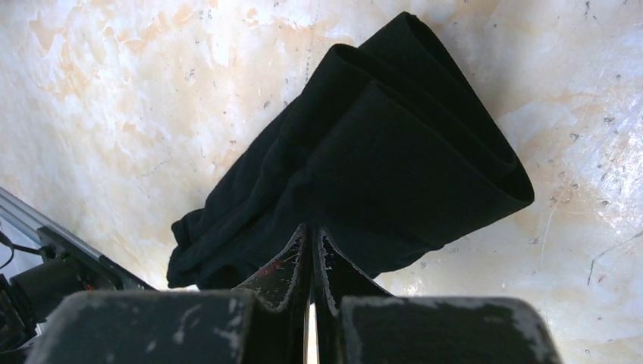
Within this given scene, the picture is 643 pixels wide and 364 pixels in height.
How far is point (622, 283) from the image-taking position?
122mm

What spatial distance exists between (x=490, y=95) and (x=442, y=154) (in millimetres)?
30

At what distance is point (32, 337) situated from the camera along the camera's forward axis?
14.79 inches

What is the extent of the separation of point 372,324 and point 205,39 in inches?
7.80

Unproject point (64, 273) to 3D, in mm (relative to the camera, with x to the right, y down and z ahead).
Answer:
(-321, 111, 404)

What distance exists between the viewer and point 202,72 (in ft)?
0.650

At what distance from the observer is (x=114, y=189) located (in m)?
0.317

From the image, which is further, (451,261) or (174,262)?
(174,262)

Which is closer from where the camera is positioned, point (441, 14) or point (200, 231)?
point (441, 14)

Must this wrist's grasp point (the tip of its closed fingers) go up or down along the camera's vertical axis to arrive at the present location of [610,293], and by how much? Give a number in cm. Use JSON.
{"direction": "down", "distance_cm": 2.2}

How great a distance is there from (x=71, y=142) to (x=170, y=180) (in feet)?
0.514

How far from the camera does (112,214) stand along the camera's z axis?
1.107ft

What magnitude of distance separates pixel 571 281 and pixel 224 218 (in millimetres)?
184

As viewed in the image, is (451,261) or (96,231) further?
(96,231)

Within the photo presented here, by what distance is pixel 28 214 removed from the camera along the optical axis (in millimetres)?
490

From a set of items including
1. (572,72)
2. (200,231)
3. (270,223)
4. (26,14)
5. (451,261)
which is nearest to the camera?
(572,72)

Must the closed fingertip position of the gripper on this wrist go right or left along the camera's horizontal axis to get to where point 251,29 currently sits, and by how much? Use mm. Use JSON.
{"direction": "left", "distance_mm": 33}

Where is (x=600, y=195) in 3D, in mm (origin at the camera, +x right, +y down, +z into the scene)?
(100, 4, 116)

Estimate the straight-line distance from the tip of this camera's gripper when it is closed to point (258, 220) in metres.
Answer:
0.055

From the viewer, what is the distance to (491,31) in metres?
0.116

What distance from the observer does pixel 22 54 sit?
1.041 ft

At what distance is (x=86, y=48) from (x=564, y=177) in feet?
1.060

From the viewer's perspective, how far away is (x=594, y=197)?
117 mm

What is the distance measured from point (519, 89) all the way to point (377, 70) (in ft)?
0.170

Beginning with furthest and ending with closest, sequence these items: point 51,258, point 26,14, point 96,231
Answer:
point 51,258
point 96,231
point 26,14

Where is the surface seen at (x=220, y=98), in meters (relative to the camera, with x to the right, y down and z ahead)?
(-0.061, -0.052, 0.198)

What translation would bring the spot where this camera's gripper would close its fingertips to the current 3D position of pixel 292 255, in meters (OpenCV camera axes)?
(-0.005, 0.002, -0.047)
